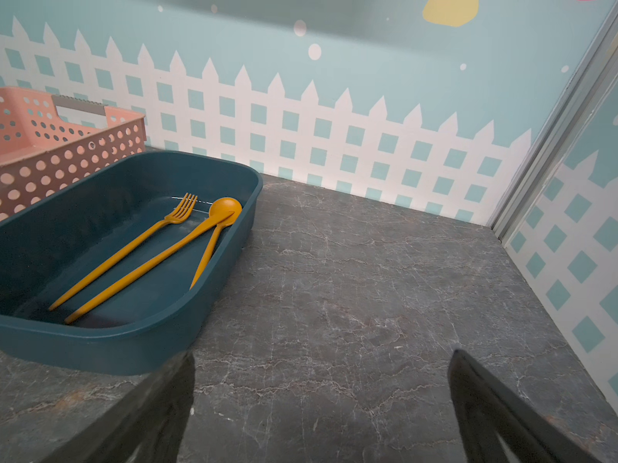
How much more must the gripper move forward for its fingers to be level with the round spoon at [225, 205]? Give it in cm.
25.5 centimetres.
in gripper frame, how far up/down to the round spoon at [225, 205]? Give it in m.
Down 0.048 metres.
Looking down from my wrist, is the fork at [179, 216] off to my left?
Yes.
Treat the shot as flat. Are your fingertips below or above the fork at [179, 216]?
Below.
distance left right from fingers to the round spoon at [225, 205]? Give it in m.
Left 0.122 metres.
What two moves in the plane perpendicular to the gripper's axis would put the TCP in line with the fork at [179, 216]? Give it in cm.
Left 17.7 centimetres, down 5.6 centimetres.
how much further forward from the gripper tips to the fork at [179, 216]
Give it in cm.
23.9 centimetres.
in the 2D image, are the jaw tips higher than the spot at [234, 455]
Yes.
